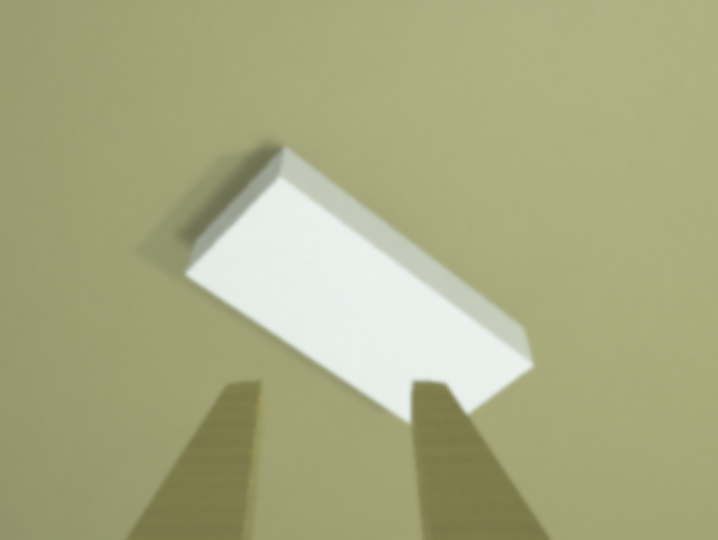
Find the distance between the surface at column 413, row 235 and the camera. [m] Around 0.487 m.
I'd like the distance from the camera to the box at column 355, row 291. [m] Around 0.467 m.
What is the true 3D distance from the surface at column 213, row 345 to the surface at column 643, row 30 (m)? Around 0.334 m.
